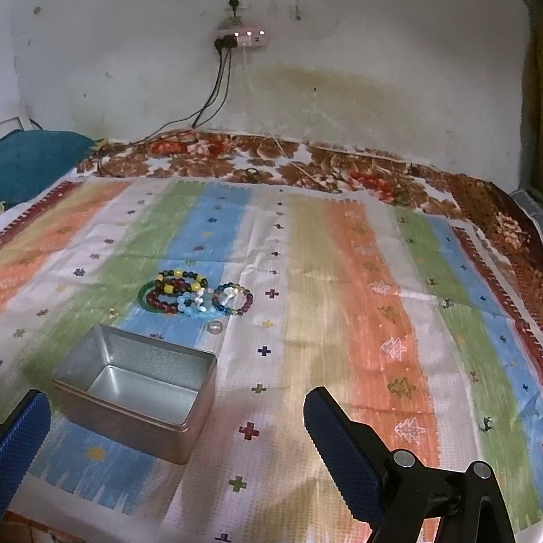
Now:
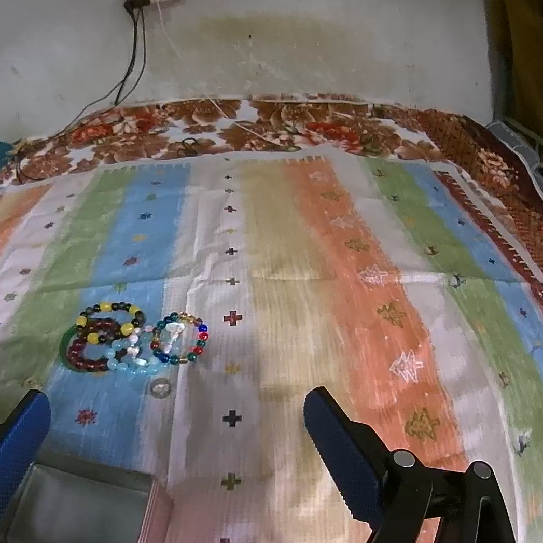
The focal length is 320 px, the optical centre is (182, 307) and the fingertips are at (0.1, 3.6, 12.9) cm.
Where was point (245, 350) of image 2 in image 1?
[278, 314]
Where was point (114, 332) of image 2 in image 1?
[185, 287]
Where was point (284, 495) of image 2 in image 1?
[296, 403]
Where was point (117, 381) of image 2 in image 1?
[183, 319]
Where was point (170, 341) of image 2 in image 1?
[226, 298]
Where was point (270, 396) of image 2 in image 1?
[292, 344]
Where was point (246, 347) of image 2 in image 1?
[279, 313]
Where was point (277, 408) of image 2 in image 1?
[296, 351]
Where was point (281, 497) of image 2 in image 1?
[294, 403]
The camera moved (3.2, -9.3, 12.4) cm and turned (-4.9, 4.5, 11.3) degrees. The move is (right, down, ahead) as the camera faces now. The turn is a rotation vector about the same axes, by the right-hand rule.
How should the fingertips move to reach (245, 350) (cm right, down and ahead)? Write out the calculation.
Match in image 1: (278, 314)
Lens distortion: small
Without the rotation = (278, 314) rotated by (4.9, -4.5, -11.3) degrees = (249, 271)
Disparity in y = 271 - 350 = -79 px
Pixels from centre = 271 - 307 = -36 px
Depth = (focal length * move down - pixels from centre * move ahead) / disparity = (320 * (-9.3) - (-36) * 12.4) / (-79) = (-2976 - (-446.4)) / (-79) = -2529.6 / (-79) = 32.0 cm
Right of the camera ~ 6.5 cm
Down from the camera ~ 4.3 cm
Offset = (right, down, depth) - fingertips = (6.5, 4.3, 32.0) - (0.1, 3.6, 12.9) = (6.4, 0.7, 19.1) cm
Would the fingertips close on that exact spot? no
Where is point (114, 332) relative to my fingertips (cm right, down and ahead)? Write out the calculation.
Match in image 1: (185, 287)
Lens distortion: small
Without the rotation = (185, 287) rotated by (4.9, -4.5, -11.3) degrees = (153, 262)
Disparity in y = 262 - 332 = -70 px
Pixels from centre = 262 - 307 = -45 px
Depth = (focal length * move down - pixels from centre * move ahead) / disparity = (320 * (-9.3) - (-45) * 12.4) / (-70) = (-2976 - (-558)) / (-70) = -2418 / (-70) = 34.5 cm
Right of the camera = (x - centre x) * depth / focal length = (114 - 182) * 34.5 / 320 = -7.3 cm
Down from the camera = (y - centre y) * depth / focal length = (332 - 307) * 34.5 / 320 = 2.7 cm
Offset = (right, down, depth) - fingertips = (-7.3, 2.7, 34.5) - (0.1, 3.6, 12.9) = (-7.4, -0.9, 21.6) cm
Would the fingertips close on that exact spot? no
